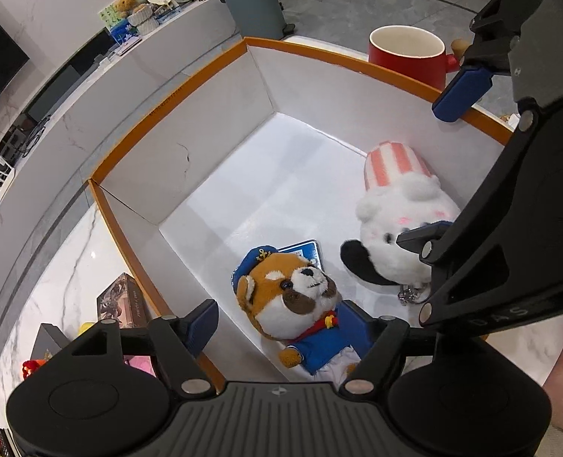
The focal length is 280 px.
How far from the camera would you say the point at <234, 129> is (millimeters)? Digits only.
304

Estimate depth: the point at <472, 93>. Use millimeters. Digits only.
115

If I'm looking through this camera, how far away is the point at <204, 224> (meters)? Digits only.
0.284

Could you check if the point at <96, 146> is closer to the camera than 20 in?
Nope

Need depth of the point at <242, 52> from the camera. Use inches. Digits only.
9.7

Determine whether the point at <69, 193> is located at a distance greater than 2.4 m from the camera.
Nope

